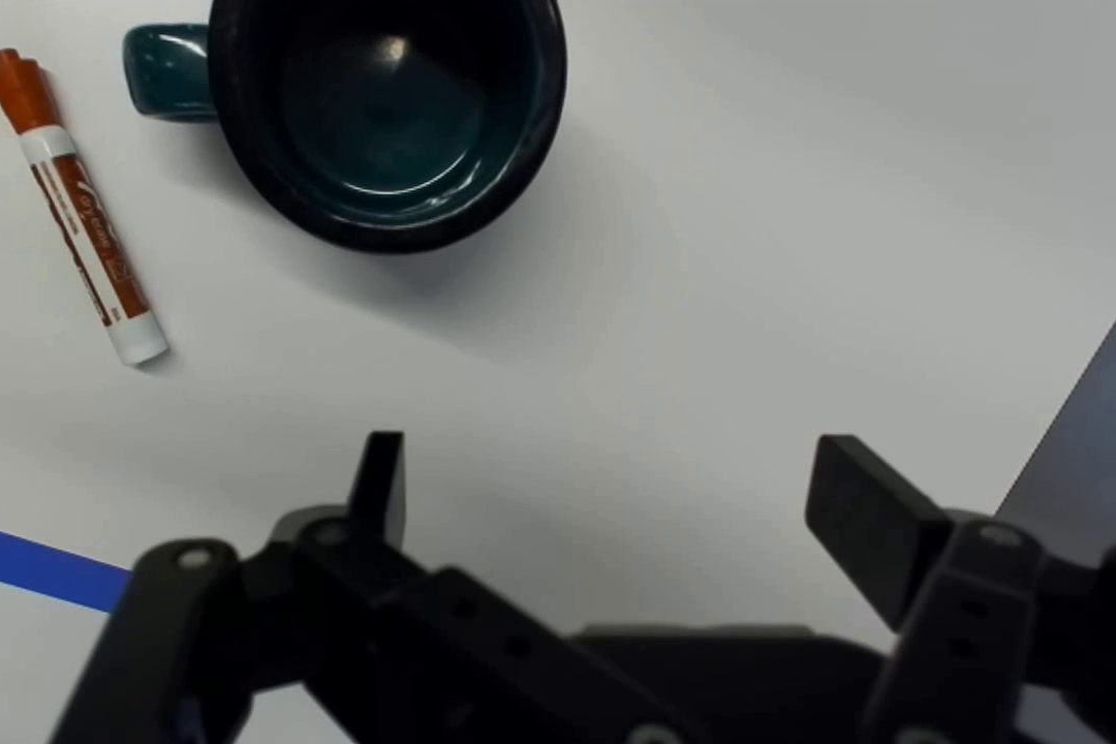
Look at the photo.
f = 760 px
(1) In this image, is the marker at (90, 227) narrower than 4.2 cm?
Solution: Yes
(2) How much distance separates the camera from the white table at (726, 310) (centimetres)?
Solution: I'd say 34.0 cm.
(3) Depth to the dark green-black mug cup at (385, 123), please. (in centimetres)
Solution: Estimated at 28.4 cm.
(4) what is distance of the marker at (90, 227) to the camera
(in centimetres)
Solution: Around 28.6 cm.
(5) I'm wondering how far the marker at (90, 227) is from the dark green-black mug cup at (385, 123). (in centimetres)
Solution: They're about 11.8 cm apart.
